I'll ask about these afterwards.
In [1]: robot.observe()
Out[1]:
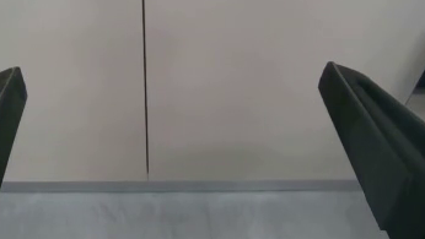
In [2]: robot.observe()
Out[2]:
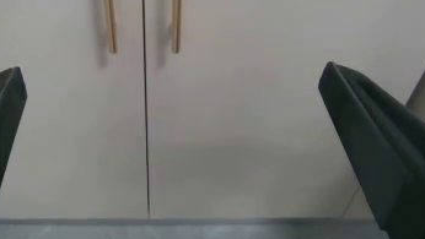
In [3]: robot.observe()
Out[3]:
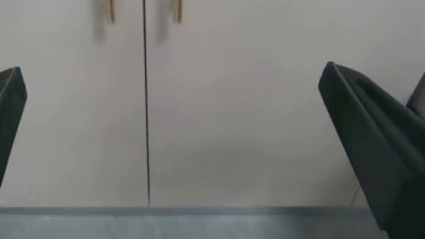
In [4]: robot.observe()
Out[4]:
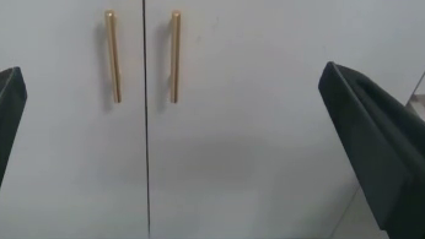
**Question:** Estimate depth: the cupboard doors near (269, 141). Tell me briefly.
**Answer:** 671 millimeters.

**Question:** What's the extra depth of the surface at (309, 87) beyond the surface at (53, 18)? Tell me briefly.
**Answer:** It's 149 millimeters farther away.

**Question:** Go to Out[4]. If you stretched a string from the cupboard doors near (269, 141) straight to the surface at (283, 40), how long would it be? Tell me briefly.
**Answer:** 202 millimeters

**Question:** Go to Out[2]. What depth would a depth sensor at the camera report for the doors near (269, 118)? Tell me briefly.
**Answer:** It's about 636 millimeters away.

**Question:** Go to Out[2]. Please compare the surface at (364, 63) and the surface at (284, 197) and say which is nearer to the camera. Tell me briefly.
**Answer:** I'd say the surface at (364, 63).

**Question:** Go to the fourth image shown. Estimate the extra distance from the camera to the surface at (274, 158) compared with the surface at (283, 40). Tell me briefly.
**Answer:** 187 millimeters behind.

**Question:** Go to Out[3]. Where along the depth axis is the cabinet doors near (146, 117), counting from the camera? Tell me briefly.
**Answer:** It's roughly 594 millimeters from the lens.

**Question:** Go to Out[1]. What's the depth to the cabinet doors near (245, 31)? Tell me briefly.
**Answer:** 514 millimeters.

